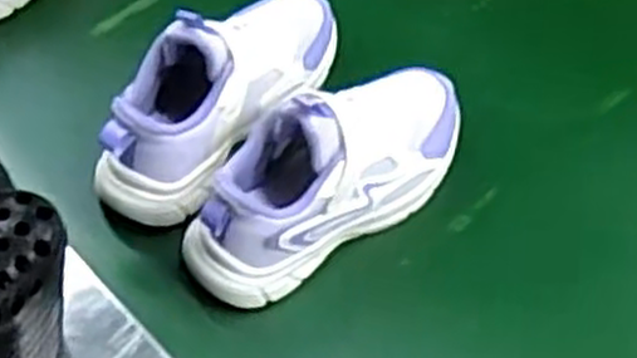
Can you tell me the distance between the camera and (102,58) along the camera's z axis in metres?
0.864

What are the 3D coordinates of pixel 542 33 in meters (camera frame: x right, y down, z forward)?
(0.194, -0.127, 0.873)

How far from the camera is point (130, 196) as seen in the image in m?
0.684

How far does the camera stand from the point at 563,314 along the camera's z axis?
0.692 metres

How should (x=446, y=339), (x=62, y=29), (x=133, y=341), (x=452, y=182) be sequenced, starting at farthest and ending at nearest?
(x=62, y=29)
(x=452, y=182)
(x=446, y=339)
(x=133, y=341)

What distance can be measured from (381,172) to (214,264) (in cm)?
13.2

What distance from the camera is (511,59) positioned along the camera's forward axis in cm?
85.3

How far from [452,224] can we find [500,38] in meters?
0.214

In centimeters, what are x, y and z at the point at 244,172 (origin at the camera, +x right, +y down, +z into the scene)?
(-5.0, -0.4, 65.2)

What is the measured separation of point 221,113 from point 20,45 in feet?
0.849

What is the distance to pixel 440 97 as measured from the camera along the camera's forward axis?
74.6 centimetres

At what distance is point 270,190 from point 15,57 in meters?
0.302

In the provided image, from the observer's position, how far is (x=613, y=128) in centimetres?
79.3

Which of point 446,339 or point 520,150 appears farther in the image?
point 520,150

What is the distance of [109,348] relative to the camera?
62.5cm

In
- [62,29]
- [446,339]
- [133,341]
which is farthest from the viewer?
[62,29]

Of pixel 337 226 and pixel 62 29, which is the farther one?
pixel 62 29

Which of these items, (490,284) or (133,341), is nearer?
(133,341)

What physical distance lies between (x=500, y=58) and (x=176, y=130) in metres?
0.330

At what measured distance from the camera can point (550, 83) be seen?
83.5cm

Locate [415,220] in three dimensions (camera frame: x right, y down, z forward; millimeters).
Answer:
(72, 31, 736)

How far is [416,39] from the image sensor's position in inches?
33.95

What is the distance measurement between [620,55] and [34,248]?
56.0 cm
